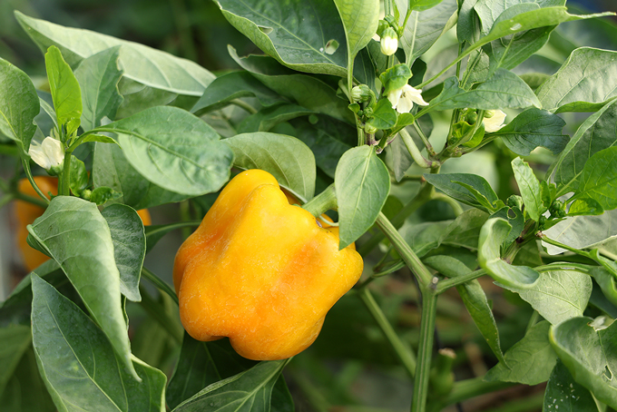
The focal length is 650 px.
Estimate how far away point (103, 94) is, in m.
0.31
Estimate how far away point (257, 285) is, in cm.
27.2
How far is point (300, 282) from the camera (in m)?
0.28
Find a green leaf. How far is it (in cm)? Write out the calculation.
Position in the image: (129, 58)
Endpoints: (16, 18), (207, 85)
Size in pixels = sqrt((207 - 16)**2 + (85 - 18)**2) = 202 px
True size ~ 11.2 cm
Distance = focal length * true size / size in pixels = 650 * 11.2 / 202 = 36.0 cm
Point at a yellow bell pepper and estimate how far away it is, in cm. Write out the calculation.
Position in the image: (260, 271)
Endpoints: (248, 171), (271, 358)
Size in pixels = sqrt((271 - 248)**2 + (358 - 171)**2) = 188 px
True size ~ 8.0 cm
Distance = focal length * true size / size in pixels = 650 * 8.0 / 188 = 27.7 cm
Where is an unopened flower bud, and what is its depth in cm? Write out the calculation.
Position in the image: (48, 154)
Endpoints: (33, 141), (62, 166)
Size in pixels = sqrt((62 - 33)**2 + (166 - 141)**2) = 38 px
True size ~ 1.7 cm
Distance = focal length * true size / size in pixels = 650 * 1.7 / 38 = 29.1 cm
